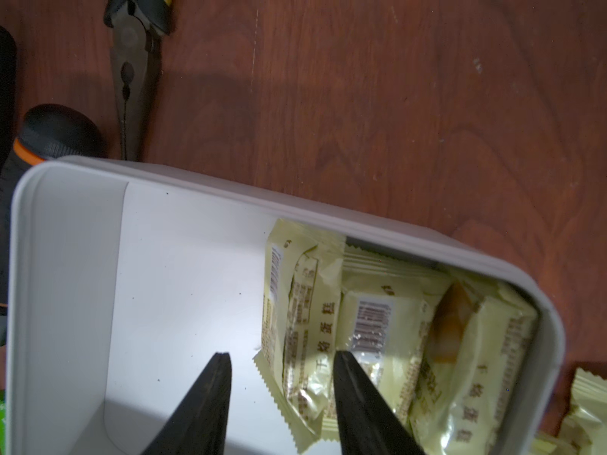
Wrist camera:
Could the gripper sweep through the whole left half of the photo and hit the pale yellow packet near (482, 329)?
no

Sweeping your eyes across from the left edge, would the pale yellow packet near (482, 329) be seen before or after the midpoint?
after

